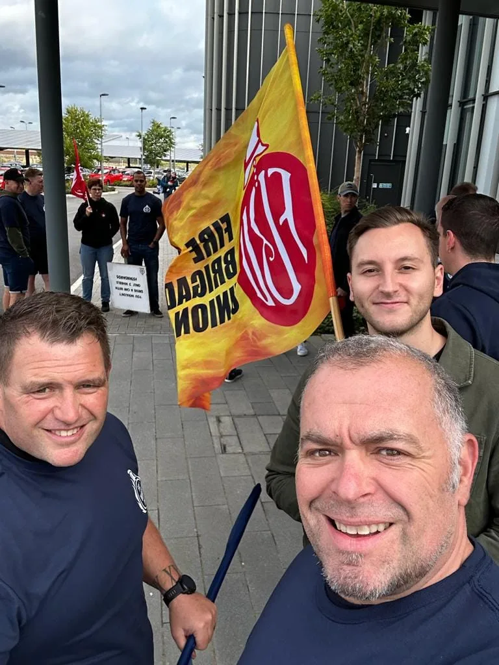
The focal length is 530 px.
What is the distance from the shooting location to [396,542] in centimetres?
103

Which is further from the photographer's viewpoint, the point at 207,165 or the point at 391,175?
the point at 391,175

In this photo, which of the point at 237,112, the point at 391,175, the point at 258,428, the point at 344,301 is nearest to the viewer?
the point at 258,428

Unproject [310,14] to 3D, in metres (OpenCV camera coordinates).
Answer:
(2.63, -13.64, 22.78)

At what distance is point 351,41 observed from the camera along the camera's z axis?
43.1ft

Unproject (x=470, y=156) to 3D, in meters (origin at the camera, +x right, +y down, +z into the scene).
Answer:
(5.73, -4.57, 13.80)

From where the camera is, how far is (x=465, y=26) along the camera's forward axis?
49.2 feet

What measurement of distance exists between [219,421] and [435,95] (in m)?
4.79

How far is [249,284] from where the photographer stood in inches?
103

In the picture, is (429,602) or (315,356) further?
(315,356)

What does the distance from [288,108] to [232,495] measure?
286 cm

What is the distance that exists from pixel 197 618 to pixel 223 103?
25.3 metres

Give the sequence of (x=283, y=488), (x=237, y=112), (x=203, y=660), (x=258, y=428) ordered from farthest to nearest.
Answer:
1. (x=237, y=112)
2. (x=258, y=428)
3. (x=203, y=660)
4. (x=283, y=488)

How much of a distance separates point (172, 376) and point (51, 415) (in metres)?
4.93

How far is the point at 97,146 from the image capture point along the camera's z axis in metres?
53.3

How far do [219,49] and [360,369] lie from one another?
27.8 metres

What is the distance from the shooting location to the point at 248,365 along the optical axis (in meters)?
6.88

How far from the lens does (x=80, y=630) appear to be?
57.3 inches

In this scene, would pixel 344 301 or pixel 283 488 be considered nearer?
pixel 283 488

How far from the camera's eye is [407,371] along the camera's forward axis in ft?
3.73

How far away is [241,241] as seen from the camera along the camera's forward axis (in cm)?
264

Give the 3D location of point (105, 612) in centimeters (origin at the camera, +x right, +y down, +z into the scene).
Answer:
(-41, 81, 153)

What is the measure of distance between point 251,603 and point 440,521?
233cm
